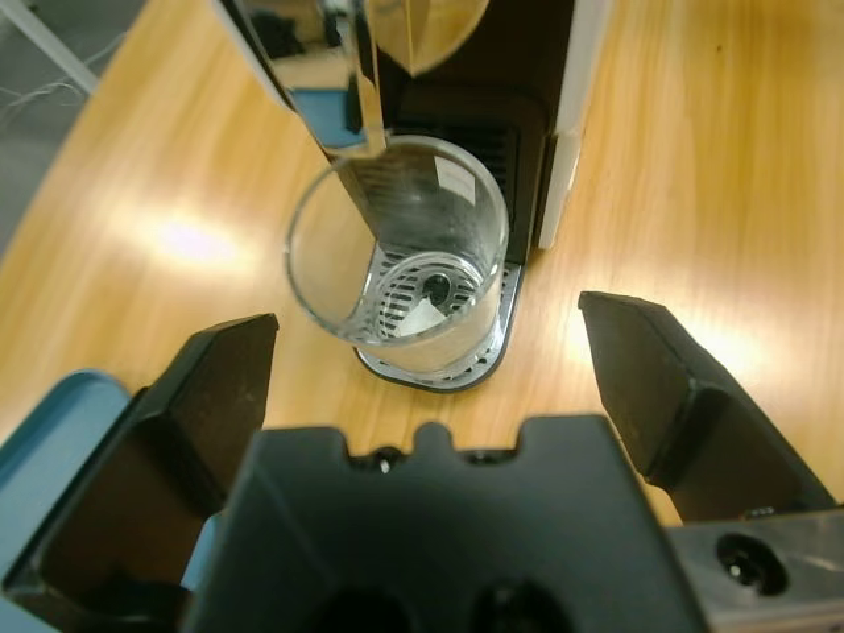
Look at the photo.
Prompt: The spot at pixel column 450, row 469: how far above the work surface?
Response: It's 6.3 inches up.

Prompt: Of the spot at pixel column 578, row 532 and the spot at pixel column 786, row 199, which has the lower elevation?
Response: It's the spot at pixel column 786, row 199.

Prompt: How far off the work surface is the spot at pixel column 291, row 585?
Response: Its height is 6.8 inches.

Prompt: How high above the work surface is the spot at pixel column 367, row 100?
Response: It's 5.9 inches up.

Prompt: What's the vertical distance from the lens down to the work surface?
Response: The camera is at 8.5 inches.

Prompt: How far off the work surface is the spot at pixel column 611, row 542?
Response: It's 6.5 inches up.

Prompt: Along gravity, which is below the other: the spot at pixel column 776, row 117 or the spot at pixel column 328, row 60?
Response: The spot at pixel column 776, row 117 is lower.

